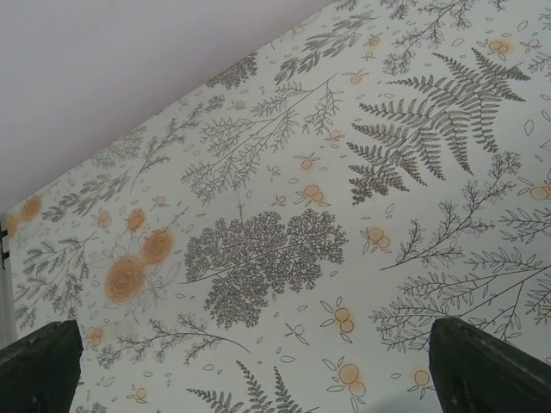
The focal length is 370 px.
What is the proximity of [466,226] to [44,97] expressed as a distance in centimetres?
36.5

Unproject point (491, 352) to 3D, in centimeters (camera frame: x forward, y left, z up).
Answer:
(7.6, -4.2, -2.9)

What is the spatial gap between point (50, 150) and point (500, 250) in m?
0.411

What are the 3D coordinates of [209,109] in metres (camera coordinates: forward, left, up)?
(0.360, 0.065, 0.095)

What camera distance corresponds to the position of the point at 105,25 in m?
0.298

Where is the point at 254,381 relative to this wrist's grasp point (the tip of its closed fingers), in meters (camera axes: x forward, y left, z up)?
(0.161, 0.009, -0.086)

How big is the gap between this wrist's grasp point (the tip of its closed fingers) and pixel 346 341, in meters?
0.172

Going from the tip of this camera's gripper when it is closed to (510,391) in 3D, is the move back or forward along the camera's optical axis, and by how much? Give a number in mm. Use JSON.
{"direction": "back", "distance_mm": 25}

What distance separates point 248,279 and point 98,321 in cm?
13.9

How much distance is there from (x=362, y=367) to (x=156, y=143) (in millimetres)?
270

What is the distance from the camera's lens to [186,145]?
1.153 feet

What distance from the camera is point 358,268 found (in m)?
0.265

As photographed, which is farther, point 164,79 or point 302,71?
point 164,79

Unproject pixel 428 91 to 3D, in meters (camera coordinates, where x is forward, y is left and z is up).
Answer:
(0.301, -0.119, 0.090)

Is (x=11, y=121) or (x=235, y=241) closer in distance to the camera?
(x=235, y=241)

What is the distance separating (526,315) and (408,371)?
0.249ft

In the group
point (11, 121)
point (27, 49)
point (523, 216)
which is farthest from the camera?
point (11, 121)

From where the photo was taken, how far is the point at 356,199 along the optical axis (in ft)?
0.934

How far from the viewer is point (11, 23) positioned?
0.264 metres

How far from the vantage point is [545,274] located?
235 millimetres

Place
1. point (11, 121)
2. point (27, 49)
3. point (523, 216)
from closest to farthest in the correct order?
point (523, 216) < point (27, 49) < point (11, 121)

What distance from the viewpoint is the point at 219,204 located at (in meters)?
0.316

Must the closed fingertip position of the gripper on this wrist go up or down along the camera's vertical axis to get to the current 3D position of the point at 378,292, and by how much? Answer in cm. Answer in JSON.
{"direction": "down", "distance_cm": 2.3}

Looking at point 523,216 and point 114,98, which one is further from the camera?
point 114,98

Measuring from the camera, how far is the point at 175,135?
360 mm

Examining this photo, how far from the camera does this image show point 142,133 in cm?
37.4

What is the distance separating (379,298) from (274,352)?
0.081 metres
